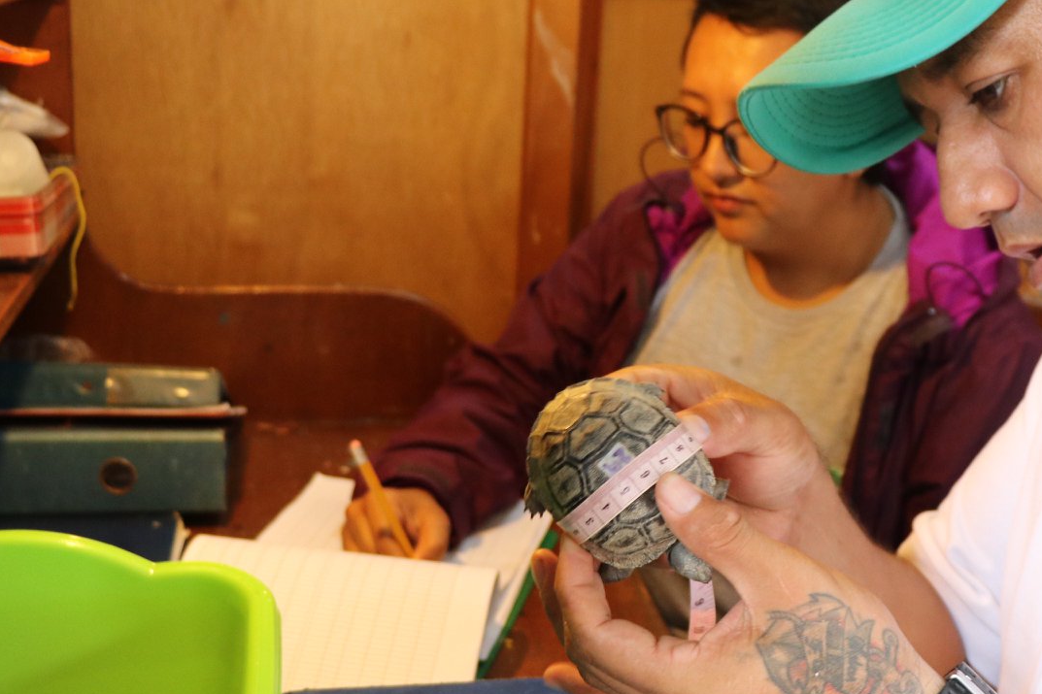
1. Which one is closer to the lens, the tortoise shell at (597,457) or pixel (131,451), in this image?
tortoise shell at (597,457)
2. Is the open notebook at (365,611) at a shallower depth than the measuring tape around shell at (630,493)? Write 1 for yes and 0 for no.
0
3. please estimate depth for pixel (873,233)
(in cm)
158.7
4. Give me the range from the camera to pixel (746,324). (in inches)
64.2
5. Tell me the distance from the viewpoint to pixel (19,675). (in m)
1.032
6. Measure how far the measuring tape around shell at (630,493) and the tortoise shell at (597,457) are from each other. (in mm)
31
